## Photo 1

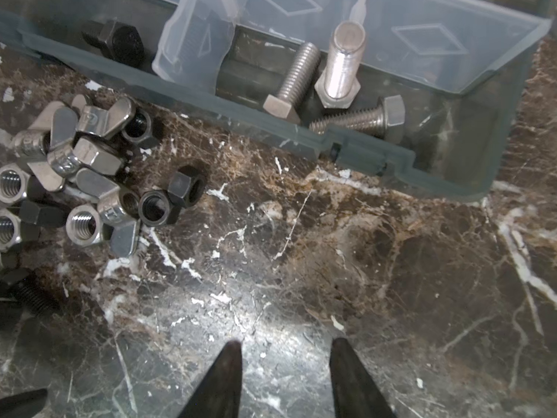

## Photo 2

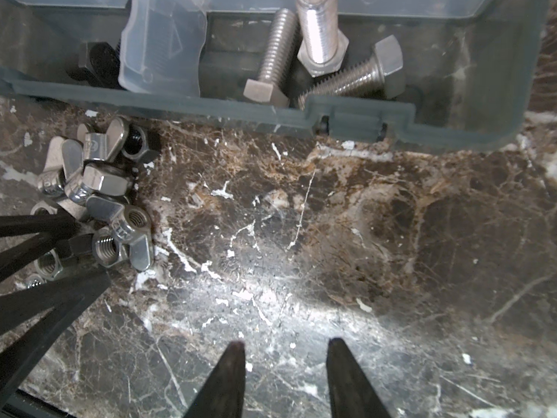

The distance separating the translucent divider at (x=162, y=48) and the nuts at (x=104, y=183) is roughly 83 millimeters.
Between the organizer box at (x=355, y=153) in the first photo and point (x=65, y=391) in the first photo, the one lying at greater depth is point (x=65, y=391) in the first photo.
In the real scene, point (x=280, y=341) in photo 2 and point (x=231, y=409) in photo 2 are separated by 87 millimeters, point to point.
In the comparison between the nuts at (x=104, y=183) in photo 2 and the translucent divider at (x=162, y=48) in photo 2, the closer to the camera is the translucent divider.
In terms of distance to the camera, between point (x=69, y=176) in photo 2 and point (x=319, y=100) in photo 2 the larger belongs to point (x=69, y=176) in photo 2.
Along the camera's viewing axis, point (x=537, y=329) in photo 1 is 140 millimeters out.
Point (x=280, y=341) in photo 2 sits 156 millimeters from the camera.
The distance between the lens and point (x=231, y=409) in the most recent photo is 73 millimeters.
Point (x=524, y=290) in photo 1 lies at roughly 142 millimeters from the camera.
